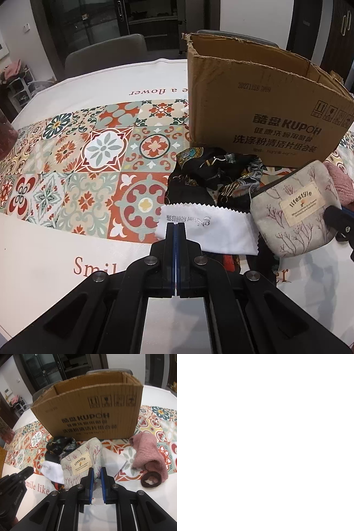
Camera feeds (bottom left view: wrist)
<question>Find the depth of the pink fluffy cloth at <147, 454>.
A) 9.7 inches B) 5.2 inches</question>
<answer>B)</answer>
<question>depth of the open cardboard box at <90, 411>
A) 6.0 inches B) 3.5 inches C) 17.2 inches D) 10.1 inches</question>
<answer>A)</answer>
<question>Can you estimate how far the point at <99, 477> is from the pink fluffy cloth at <147, 454>?
A) 1.2 inches B) 2.3 inches C) 0.7 inches D) 4.1 inches</question>
<answer>D)</answer>
